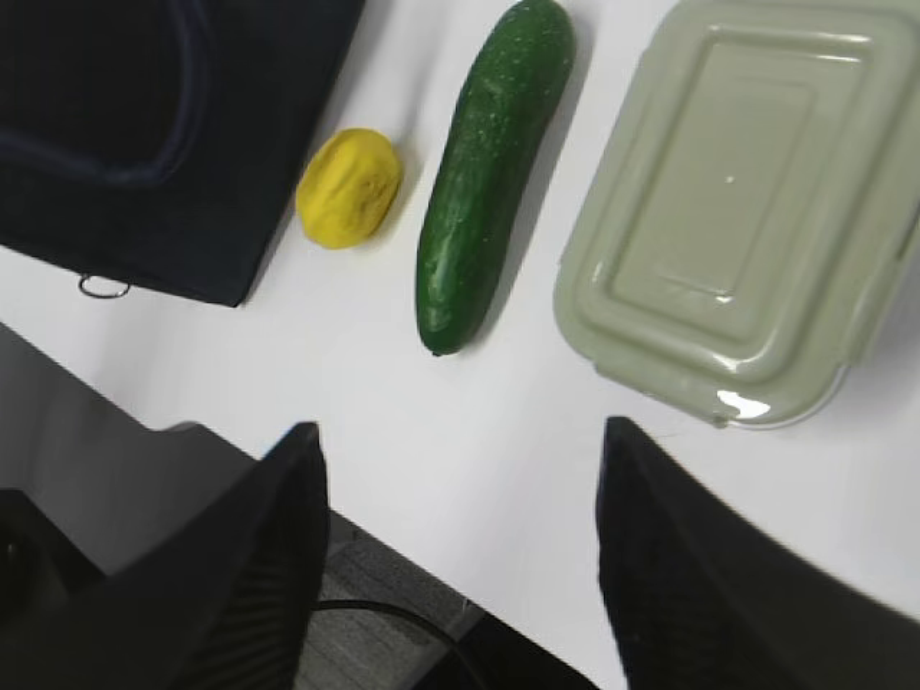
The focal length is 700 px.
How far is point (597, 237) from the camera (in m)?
0.257
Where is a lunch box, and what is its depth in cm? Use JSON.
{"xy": [741, 216], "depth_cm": 22.9}
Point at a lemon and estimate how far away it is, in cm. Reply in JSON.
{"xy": [347, 189], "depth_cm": 37.4}
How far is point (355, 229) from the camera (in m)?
0.386
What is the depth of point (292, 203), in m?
0.459
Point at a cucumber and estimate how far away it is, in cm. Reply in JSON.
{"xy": [492, 164], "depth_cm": 32.5}
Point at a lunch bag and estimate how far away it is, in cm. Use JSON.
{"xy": [160, 137], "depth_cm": 33.6}
